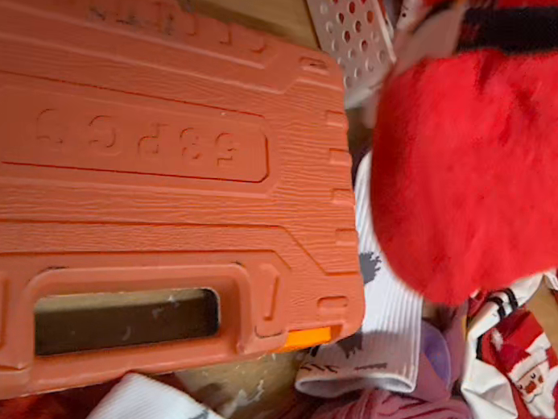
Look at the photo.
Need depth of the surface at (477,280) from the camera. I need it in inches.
Around 7.1 in
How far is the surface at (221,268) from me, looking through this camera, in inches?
Around 12.4 in
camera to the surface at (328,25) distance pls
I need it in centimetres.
Around 43.8 cm
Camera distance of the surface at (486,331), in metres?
Around 0.454 m
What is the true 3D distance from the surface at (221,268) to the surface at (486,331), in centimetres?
Around 26.2 cm
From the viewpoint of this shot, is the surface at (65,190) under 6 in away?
No
